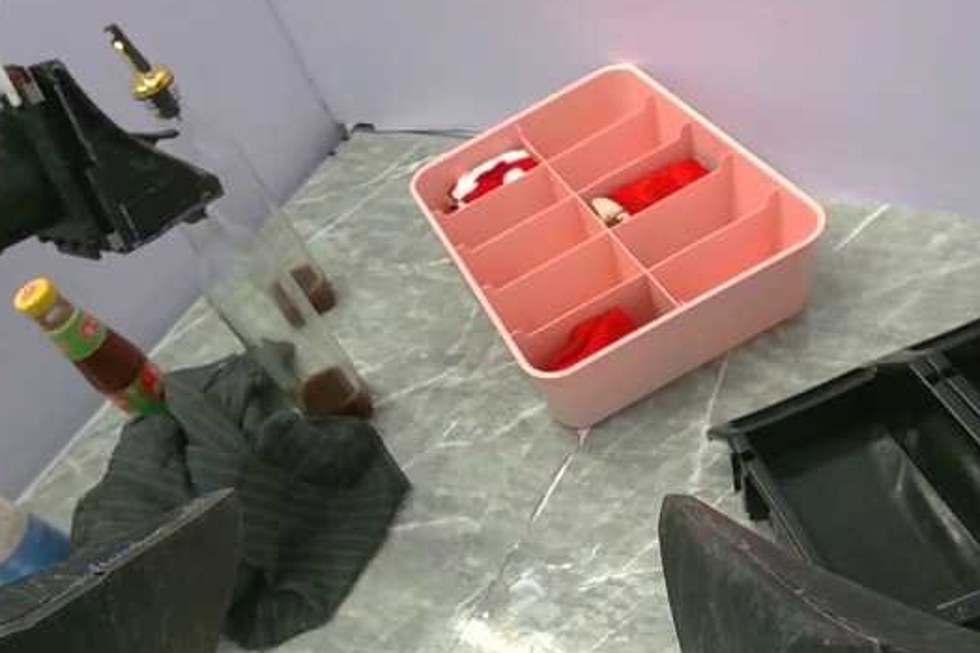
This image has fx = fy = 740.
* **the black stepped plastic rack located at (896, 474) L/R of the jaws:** Right.
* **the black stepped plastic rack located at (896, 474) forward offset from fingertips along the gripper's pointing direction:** 0.195 m.
